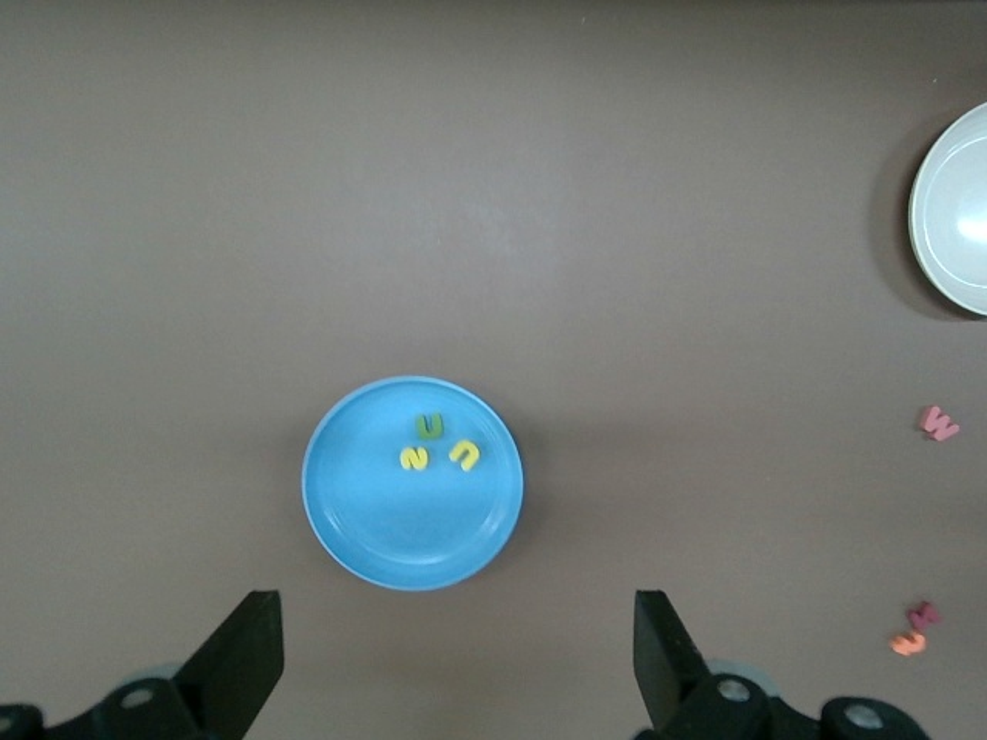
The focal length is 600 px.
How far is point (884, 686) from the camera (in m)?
0.60
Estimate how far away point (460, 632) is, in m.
0.58
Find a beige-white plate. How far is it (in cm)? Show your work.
Position in the image: (958, 208)
Endpoints: (947, 127), (947, 298)
Size in the image = 298 - 127 = 171 px
Physical size ≈ 15.2 cm
Distance = focal length × physical size / size in the image = 600 × 15.2 / 171 = 53.3 cm
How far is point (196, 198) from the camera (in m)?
0.53
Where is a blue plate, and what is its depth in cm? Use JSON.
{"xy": [401, 534], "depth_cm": 56.1}
